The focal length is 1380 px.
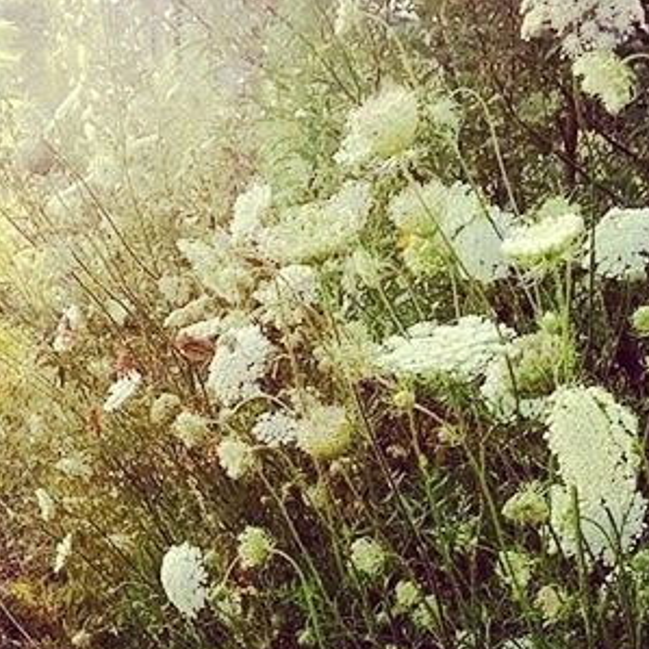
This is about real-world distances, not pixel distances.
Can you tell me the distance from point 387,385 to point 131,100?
35.9 inches

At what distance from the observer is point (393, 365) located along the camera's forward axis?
118cm

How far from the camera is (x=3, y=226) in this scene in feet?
8.80

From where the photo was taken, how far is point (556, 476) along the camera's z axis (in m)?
1.24

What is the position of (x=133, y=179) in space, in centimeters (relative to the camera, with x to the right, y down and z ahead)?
(-31, -23, 221)

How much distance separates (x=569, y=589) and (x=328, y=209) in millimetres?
428

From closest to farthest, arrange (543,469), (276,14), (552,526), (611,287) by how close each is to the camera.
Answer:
1. (552,526)
2. (543,469)
3. (611,287)
4. (276,14)

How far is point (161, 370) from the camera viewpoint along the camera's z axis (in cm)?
196

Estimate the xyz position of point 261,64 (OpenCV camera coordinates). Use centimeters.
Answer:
(-9, -39, 203)

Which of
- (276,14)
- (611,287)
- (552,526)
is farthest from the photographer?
(276,14)

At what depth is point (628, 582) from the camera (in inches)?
47.6

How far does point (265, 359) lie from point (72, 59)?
1.04 m

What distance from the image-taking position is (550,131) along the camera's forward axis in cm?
181

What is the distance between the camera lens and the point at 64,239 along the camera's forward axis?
6.95 ft

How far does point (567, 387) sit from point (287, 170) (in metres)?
0.81

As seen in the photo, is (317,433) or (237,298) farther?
(237,298)

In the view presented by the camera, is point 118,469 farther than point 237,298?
Yes

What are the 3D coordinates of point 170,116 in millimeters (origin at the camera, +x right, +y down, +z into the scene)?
(-255, -345, 2256)

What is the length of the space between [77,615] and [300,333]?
2.27ft

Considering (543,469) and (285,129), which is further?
(285,129)

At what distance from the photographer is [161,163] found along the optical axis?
221 cm

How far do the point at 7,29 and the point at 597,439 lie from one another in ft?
4.93

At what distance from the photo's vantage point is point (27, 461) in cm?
237
